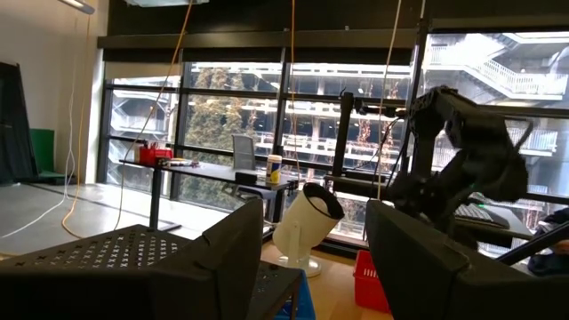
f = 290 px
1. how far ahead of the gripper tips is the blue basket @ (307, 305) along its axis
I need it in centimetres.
About 22.4cm.
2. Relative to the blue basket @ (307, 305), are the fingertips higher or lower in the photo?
Higher.
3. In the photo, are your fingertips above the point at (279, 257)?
Yes.
